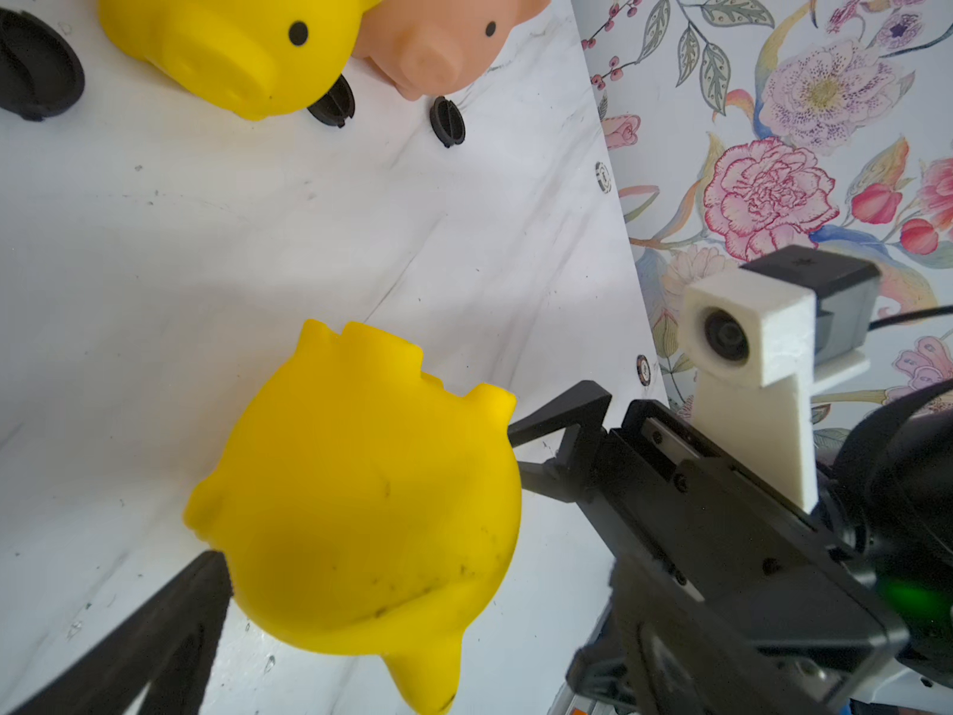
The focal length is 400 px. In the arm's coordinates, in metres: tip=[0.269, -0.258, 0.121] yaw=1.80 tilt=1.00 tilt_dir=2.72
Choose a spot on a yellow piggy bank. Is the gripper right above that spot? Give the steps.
Yellow piggy bank: at (357, 504)
Where the gripper would land: (247, 526)
Error right in the image ≈ -0.009 m (measured in the arm's xy plane; from this camera angle, the point appears right of the landing spot)
Error up in the image ≈ 0.014 m
Image right, in the arm's axes = (cos(yaw), sin(yaw)) = (cos(1.80), sin(1.80)) = (-0.227, 0.974)
Image up, in the arm's axes = (-sin(yaw), cos(yaw)) = (-0.974, -0.227)
Move = error right * image right + error up * image up = -0.009 * (-0.227, 0.974) + 0.014 * (-0.974, -0.227) = (-0.012, -0.012) m
Goal = tip + move = (0.269, -0.258) + (-0.012, -0.012) = (0.257, -0.270) m
Length of the move = sqrt((-0.012)^2 + (-0.012)^2) = 0.017 m
Lined up (within 0.02 m)? 0.017 < 0.02, so yes
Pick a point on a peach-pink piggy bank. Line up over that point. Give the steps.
Peach-pink piggy bank: at (433, 43)
Where the gripper would land: (247, 526)
Error right in the image ≈ 0.049 m
Error up in the image ≈ 0.230 m
Image right, in the arm's axes = (cos(yaw), sin(yaw)) = (cos(1.80), sin(1.80)) = (-0.227, 0.974)
Image up, in the arm's axes = (-sin(yaw), cos(yaw)) = (-0.974, -0.227)
Move = error right * image right + error up * image up = 0.049 * (-0.227, 0.974) + 0.230 * (-0.974, -0.227) = (-0.235, -0.004) m
Goal = tip + move = (0.269, -0.258) + (-0.235, -0.004) = (0.034, -0.262) m
Length of the move = sqrt((-0.235)^2 + (-0.004)^2) = 0.235 m
Lined up before moving (within 0.02 m)? 0.235 >= 0.02, so no
